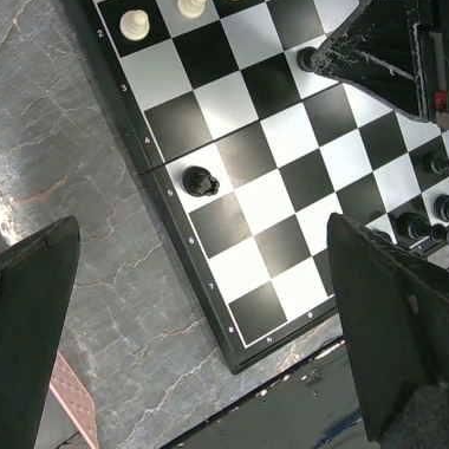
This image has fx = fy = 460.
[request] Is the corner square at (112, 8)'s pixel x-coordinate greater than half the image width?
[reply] No
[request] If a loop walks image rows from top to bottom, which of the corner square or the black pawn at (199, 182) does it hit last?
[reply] The black pawn
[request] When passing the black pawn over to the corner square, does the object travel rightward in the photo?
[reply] No
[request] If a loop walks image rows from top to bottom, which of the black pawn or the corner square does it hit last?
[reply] The black pawn
